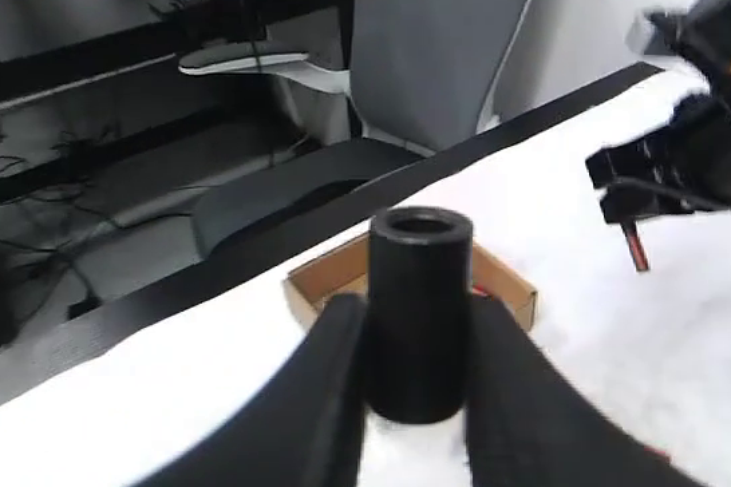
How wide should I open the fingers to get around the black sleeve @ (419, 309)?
approximately 1.7 cm
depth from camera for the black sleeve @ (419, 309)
approximately 10.6 cm
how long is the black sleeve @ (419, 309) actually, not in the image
approximately 3.7 cm
